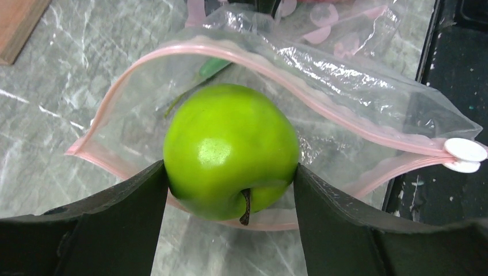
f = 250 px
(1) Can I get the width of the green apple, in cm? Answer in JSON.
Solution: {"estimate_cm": 7.2}
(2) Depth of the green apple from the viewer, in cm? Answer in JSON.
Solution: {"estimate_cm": 11.4}
